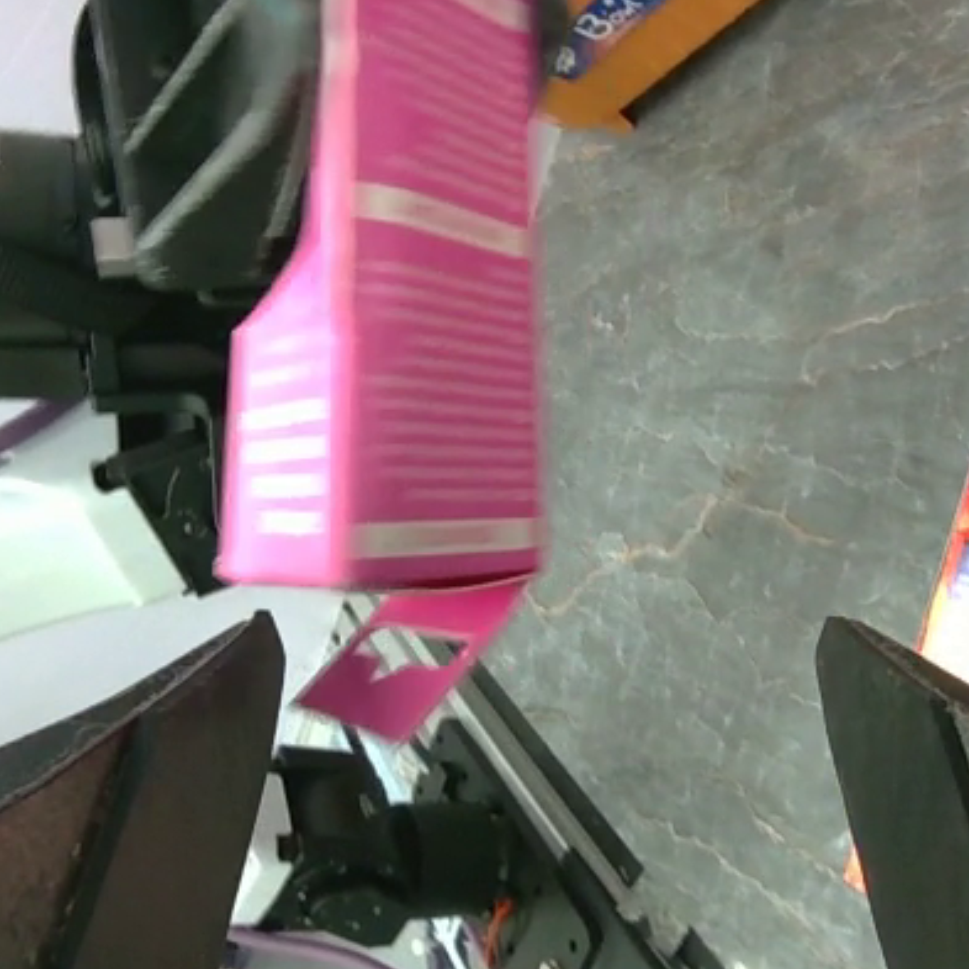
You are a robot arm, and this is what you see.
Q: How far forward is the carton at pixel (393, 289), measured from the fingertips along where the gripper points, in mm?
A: 6 millimetres
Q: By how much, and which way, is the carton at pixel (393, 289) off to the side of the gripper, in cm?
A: Left: 1.7 centimetres
